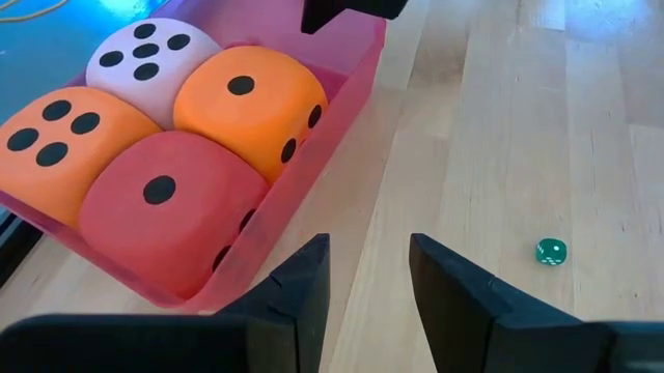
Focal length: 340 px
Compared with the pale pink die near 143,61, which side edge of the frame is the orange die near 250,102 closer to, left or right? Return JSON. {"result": "right"}
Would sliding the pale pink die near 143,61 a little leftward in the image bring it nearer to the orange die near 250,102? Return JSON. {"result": "no"}
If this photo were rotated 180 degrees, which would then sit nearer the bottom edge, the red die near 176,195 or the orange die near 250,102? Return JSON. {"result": "the orange die"}
